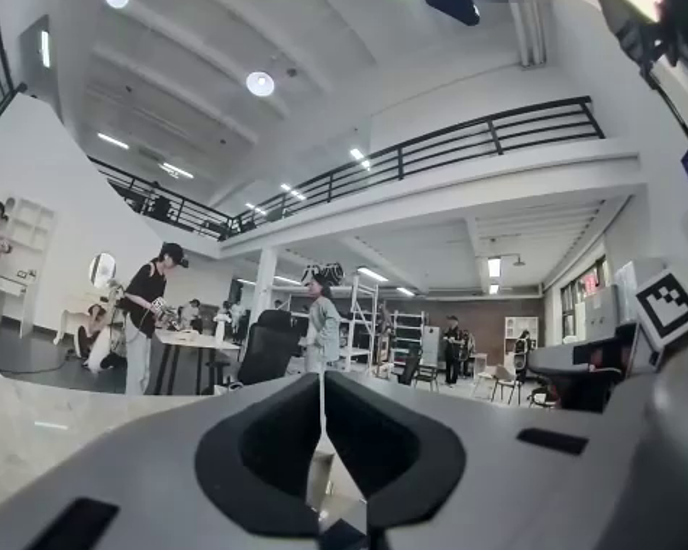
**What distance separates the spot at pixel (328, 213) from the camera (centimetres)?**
Close to 303.8 centimetres.

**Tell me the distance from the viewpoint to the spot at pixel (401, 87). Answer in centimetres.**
Roughly 302.7 centimetres.

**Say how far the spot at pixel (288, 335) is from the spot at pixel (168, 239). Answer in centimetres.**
Straight line: 445.4 centimetres.

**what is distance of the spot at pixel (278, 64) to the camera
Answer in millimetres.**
That's 3287 millimetres.

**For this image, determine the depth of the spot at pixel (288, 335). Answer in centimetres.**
Maybe 179.0 centimetres.

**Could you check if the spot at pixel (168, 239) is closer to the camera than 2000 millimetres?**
No.

